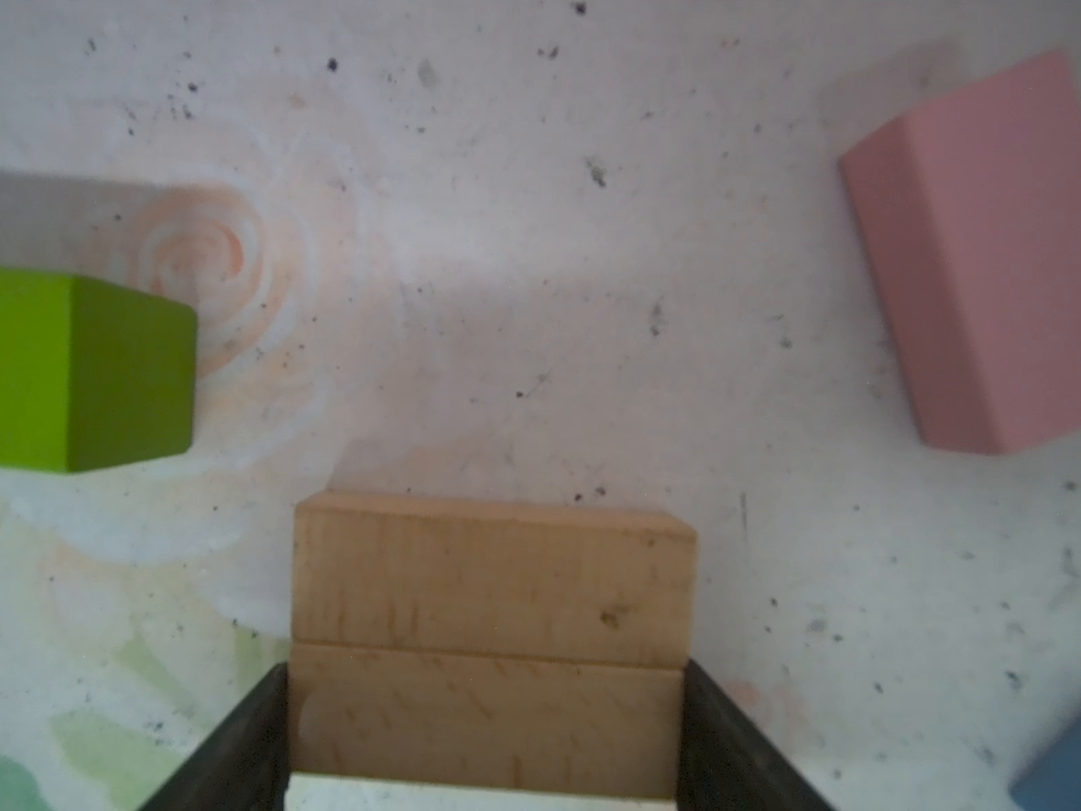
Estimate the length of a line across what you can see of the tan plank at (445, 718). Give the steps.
Real size: about 7.2 cm
Opposite edges: (289, 706), (679, 736)
Apparent size = sqrt((679 - 289)^2 + (736 - 706)^2) = 391 px
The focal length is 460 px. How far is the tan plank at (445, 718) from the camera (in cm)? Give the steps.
Distance = focal length * real size / apparent size = 460 * 7.2 / 391 = 8.5 cm
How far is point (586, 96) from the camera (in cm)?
9.4
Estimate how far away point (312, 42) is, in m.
0.09
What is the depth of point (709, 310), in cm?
9.6
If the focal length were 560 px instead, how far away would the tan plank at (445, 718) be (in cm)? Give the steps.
Distance = focal length * real size / apparent size = 560 * 7.2 / 391 = 10.3 cm
